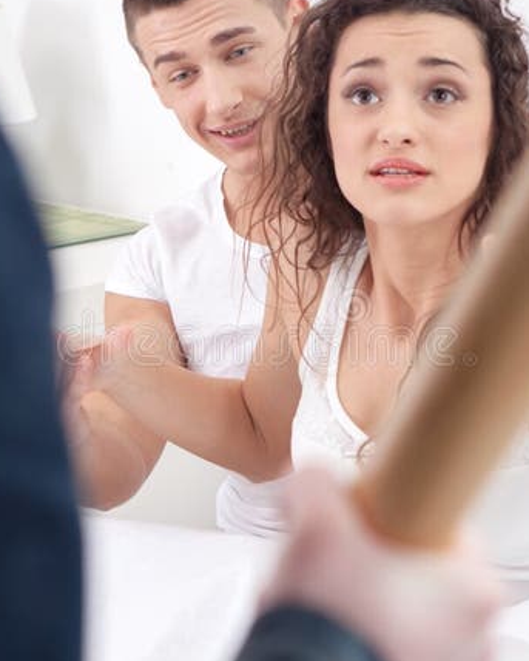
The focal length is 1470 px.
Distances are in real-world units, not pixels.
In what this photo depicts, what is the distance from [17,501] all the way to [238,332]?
1.60 meters

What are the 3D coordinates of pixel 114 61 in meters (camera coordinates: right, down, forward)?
(-0.26, -0.47, 2.58)

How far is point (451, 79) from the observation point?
1.46 meters

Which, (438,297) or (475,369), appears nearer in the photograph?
(475,369)

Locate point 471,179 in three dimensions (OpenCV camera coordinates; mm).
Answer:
(209, -152, 1482)

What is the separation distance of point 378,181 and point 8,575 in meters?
1.22

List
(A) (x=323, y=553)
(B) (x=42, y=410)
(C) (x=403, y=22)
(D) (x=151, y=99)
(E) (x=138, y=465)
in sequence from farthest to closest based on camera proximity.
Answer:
1. (D) (x=151, y=99)
2. (E) (x=138, y=465)
3. (C) (x=403, y=22)
4. (A) (x=323, y=553)
5. (B) (x=42, y=410)

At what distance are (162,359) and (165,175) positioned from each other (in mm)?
740

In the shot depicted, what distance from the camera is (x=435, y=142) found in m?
1.46

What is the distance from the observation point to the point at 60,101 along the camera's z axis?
272cm

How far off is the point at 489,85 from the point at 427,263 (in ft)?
0.63

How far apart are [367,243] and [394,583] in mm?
1289

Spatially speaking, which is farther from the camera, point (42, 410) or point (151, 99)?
point (151, 99)

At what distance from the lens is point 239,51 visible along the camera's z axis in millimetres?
1900

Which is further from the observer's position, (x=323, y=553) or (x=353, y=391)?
(x=353, y=391)

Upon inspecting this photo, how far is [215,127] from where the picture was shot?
191 cm

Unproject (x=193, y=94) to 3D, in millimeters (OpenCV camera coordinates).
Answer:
(-93, -309, 1926)

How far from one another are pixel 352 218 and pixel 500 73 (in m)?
0.25

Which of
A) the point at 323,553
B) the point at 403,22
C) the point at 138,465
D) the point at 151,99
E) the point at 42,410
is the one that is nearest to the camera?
the point at 42,410

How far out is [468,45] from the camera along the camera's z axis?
1472 millimetres

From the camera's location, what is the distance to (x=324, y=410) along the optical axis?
1.51 m

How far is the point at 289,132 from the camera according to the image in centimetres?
162

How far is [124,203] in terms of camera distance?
262cm
